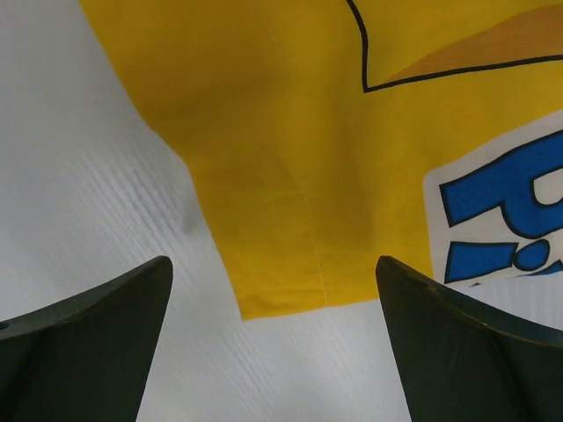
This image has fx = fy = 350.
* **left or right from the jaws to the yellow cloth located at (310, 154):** right
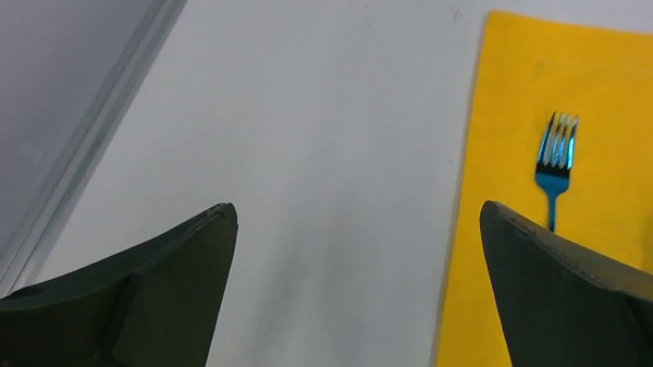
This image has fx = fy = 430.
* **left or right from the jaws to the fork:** right
